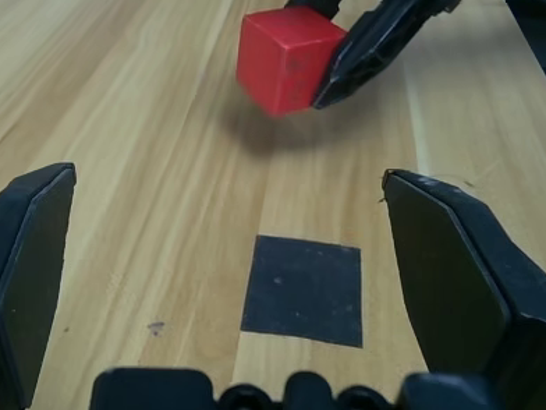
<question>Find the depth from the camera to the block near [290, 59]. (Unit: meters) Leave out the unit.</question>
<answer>0.269</answer>
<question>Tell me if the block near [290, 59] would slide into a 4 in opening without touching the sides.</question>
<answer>yes</answer>
